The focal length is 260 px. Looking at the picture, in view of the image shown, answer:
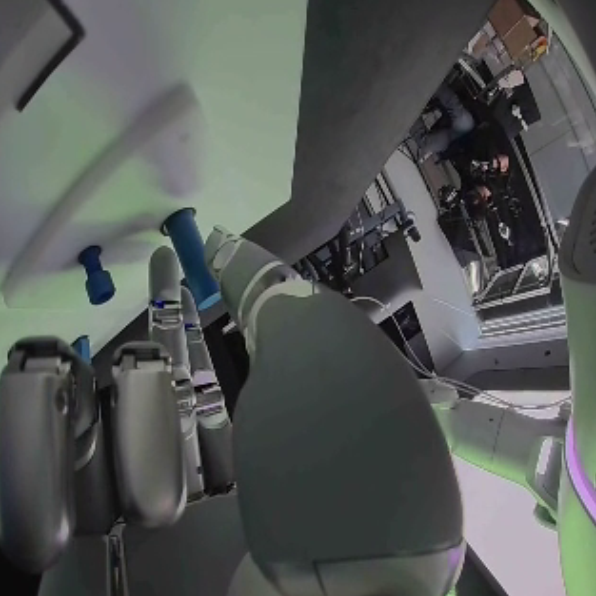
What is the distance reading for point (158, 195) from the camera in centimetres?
10.2

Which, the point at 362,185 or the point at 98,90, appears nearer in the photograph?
the point at 98,90

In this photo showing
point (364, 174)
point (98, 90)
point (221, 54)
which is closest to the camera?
point (98, 90)

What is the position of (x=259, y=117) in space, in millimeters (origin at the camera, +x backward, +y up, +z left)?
(-116, 72, 16)

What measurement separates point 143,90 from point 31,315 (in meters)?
0.11

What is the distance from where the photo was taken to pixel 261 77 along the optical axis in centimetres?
9.4

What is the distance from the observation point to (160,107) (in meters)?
0.07

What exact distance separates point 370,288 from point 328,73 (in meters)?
1.47

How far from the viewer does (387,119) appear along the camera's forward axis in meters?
0.22

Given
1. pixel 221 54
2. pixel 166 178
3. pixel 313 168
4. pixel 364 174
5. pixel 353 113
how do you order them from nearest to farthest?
pixel 221 54 → pixel 166 178 → pixel 353 113 → pixel 313 168 → pixel 364 174

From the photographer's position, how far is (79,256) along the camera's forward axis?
0.289 ft

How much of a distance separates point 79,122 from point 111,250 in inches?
2.58

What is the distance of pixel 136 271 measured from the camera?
143 millimetres

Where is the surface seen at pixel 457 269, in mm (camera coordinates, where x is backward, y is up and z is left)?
(-3144, 352, -2135)

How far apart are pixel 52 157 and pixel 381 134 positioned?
0.873 ft

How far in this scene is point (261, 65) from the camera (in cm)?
8.9

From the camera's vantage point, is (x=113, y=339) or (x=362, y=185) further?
(x=362, y=185)

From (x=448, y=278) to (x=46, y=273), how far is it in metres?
3.72

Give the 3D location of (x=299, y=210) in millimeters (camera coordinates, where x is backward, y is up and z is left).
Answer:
(-303, 83, -4)

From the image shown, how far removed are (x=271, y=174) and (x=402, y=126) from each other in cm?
17.0

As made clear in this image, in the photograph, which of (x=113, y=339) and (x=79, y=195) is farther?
(x=113, y=339)

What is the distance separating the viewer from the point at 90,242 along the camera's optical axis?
88 mm

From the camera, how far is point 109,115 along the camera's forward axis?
0.06 meters
